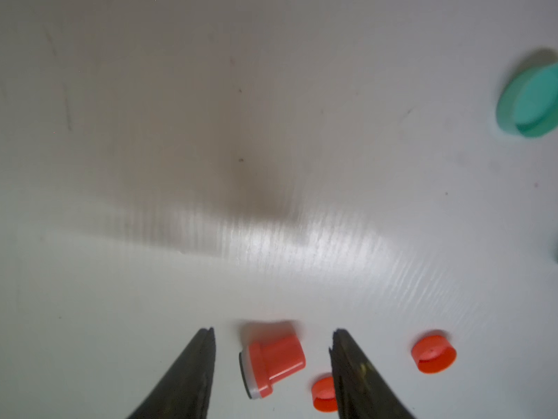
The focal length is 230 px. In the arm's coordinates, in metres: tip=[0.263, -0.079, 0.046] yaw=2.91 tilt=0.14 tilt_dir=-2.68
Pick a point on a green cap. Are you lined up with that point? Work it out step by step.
Green cap: pixel (536, 103)
Going straight down, the gripper lands at: (266, 278)
Offset right in the image: about 0.115 m
Offset up in the image: about 0.084 m
Image right, in the arm's axes = (cos(yaw), sin(yaw)) = (cos(2.91), sin(2.91)) = (-0.973, 0.230)
Image up, in the arm's axes = (-sin(yaw), cos(yaw)) = (-0.230, -0.973)
Move = offset right * image right + offset up * image up = 0.115 * (-0.973, 0.230) + 0.084 * (-0.230, -0.973) = (-0.131, -0.055) m
Target = tip + move = (0.263, -0.079) + (-0.131, -0.055) = (0.132, -0.134) m
Length of the move = sqrt((-0.131)^2 + (-0.055)^2) = 0.142 m
Lined up (within 0.02 m)? 0.142 >= 0.02, so no
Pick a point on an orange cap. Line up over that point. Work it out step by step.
Orange cap: pixel (433, 352)
Going straight down, the gripper lands at: (266, 278)
Offset right in the image: about 0.114 m
Offset up in the image: about -0.065 m
Image right, in the arm's axes = (cos(yaw), sin(yaw)) = (cos(2.91), sin(2.91)) = (-0.973, 0.230)
Image up, in the arm's axes = (-sin(yaw), cos(yaw)) = (-0.230, -0.973)
Move = offset right * image right + offset up * image up = 0.114 * (-0.973, 0.230) + (-0.065) * (-0.230, -0.973) = (-0.096, 0.089) m
Target = tip + move = (0.263, -0.079) + (-0.096, 0.089) = (0.167, 0.010) m
Length of the move = sqrt((-0.096)^2 + 0.089^2) = 0.131 m
Lined up before the move (within 0.02 m)? 0.131 >= 0.02, so no
